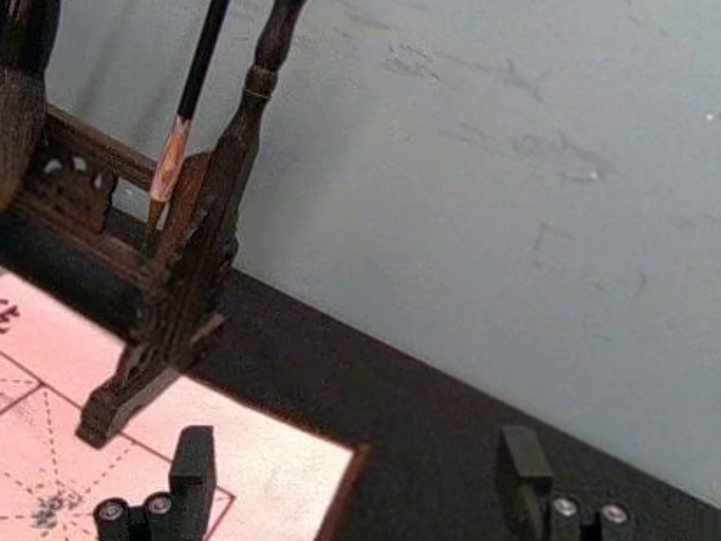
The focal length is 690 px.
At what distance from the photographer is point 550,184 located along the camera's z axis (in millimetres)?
388

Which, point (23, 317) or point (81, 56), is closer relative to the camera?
point (23, 317)

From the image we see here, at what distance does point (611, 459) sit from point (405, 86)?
25.4cm

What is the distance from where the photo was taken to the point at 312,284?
1.448ft

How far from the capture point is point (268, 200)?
42.9 centimetres

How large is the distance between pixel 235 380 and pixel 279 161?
138mm

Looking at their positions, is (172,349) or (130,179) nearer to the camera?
(130,179)

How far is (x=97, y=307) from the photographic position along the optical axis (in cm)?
36.2

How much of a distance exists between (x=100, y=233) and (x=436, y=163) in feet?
0.622

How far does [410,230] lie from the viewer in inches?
16.37

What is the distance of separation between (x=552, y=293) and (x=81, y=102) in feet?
1.051

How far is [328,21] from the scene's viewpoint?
383 mm

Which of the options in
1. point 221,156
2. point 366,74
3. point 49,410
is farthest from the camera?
point 366,74

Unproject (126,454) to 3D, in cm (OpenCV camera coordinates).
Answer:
(-10.0, 7.8, 29.4)

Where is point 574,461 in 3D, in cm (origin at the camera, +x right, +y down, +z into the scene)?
(12.4, 11.0, 41.3)

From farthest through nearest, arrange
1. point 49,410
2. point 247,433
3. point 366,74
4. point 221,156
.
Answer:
point 366,74 → point 247,433 → point 49,410 → point 221,156

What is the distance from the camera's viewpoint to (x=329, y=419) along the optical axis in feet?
1.187

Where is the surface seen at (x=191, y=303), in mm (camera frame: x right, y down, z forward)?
(-76, 15, 308)

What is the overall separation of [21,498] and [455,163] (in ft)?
0.892

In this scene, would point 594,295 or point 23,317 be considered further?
point 594,295

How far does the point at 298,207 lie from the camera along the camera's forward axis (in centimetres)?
42.6

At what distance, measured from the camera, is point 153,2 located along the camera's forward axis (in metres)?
0.403

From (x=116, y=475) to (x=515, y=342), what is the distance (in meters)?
0.244
